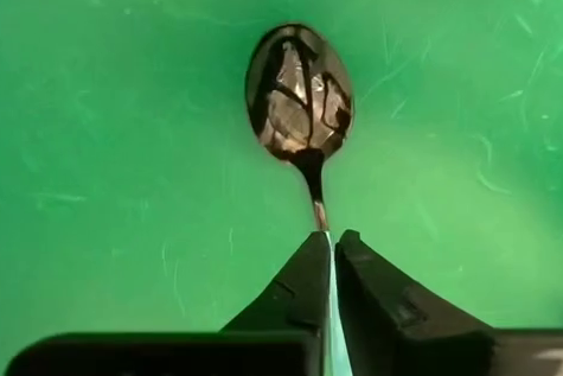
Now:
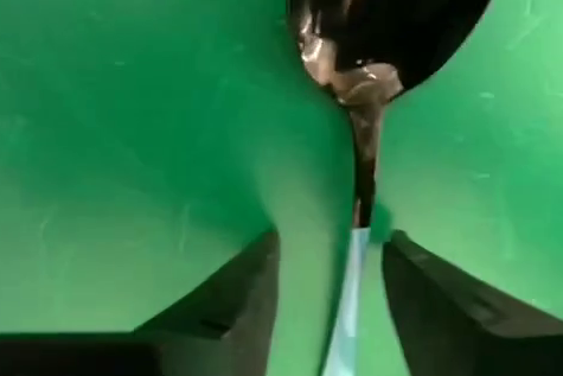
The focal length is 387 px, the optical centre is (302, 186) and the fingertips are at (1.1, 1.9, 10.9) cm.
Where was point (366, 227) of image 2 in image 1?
[327, 231]
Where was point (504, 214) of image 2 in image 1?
[424, 211]
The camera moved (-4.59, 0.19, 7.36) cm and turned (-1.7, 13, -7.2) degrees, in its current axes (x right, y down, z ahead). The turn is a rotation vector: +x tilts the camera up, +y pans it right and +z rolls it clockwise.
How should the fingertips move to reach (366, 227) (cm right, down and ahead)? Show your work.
Match in image 1: (327, 231)
Lens distortion: small
With the camera's turn undone = (327, 231) rotated by (1.7, -13, 7.2) degrees = (234, 217)
Shift in x = 234 - 366 = -132 px
Pixels from centre = 234 - 302 = -68 px
Depth = (focal length * move right - pixels from centre * move ahead) / shift = (387 * (-4.59) - (-68) * 7.36) / (-132) = (-1776.33 - (-500.48)) / (-132) = -1275.85 / (-132) = 9.7 cm
Right of the camera = (x - centre x) * depth / focal length = (366 - 302) * 9.7 / 387 = 1.6 cm
Down from the camera = (y - centre y) * depth / focal length = (227 - 186) * 9.7 / 387 = 1.0 cm
Offset = (right, down, depth) - fingertips = (1.6, 1.0, 9.7) - (1.1, 1.9, 10.9) = (0.5, -0.9, -1.2) cm
If I closed now, would that point be between the fingertips? maybe
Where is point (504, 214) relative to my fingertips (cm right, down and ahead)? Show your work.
Match in image 1: (424, 211)
Lens distortion: small
With the camera's turn undone = (424, 211) rotated by (1.7, -13, 7.2) degrees = (329, 208)
Shift in x = 329 - 504 = -175 px
Pixels from centre = 329 - 302 = 27 px
Depth = (focal length * move right - pixels from centre * move ahead) / shift = (387 * (-4.59) - 27 * 7.36) / (-175) = (-1776.33 - 198.72) / (-175) = -1975.05 / (-175) = 11.3 cm
Right of the camera = (x - centre x) * depth / focal length = (504 - 302) * 11.3 / 387 = 5.9 cm
Down from the camera = (y - centre y) * depth / focal length = (214 - 186) * 11.3 / 387 = 0.8 cm
Offset = (right, down, depth) - fingertips = (5.9, 0.8, 11.3) - (1.1, 1.9, 10.9) = (4.8, -1.1, 0.4) cm
If I closed now, would that point be between the fingertips? maybe
